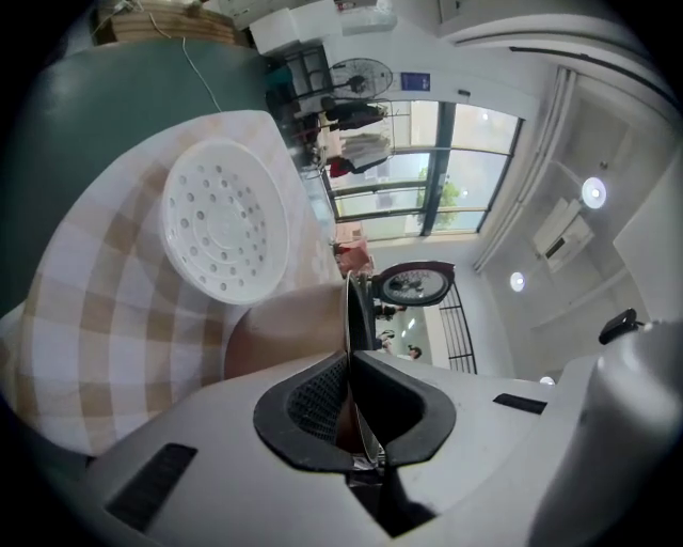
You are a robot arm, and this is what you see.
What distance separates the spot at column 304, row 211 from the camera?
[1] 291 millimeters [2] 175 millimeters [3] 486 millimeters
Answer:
[3]
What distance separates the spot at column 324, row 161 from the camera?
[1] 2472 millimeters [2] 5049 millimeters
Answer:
[1]
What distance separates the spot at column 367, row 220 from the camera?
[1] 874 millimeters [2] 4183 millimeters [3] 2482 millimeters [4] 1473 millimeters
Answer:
[2]
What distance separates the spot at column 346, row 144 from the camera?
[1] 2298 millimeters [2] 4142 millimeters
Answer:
[1]
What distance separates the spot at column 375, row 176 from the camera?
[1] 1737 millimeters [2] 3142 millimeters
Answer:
[2]
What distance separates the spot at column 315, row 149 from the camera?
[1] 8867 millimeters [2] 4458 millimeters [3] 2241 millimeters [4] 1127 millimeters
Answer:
[3]
